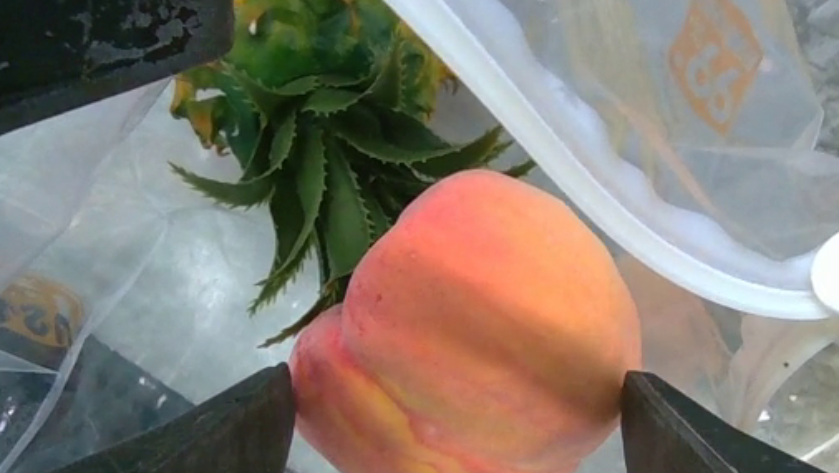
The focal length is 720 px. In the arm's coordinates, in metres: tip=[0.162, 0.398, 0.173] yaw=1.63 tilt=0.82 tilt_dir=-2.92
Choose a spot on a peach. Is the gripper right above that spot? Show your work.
Peach: pixel (460, 369)
Going straight down, the gripper lands at: (457, 385)
Gap right in the picture: about 0.003 m
Gap up in the picture: about 0.005 m
Picture right, in the arm's axes = (cos(yaw), sin(yaw)) = (cos(1.63), sin(1.63)) = (-0.059, 0.998)
Picture up, in the arm's axes = (-sin(yaw), cos(yaw)) = (-0.998, -0.059)
Move = gap right * picture right + gap up * picture up = 0.003 * (-0.059, 0.998) + 0.005 * (-0.998, -0.059) = (-0.005, 0.003) m
Goal = tip + move = (0.162, 0.398) + (-0.005, 0.003) = (0.157, 0.401) m
Length of the move = sqrt((-0.005)^2 + 0.003^2) = 0.006 m
Lined up (within 0.02 m)? 0.006 < 0.02, so yes
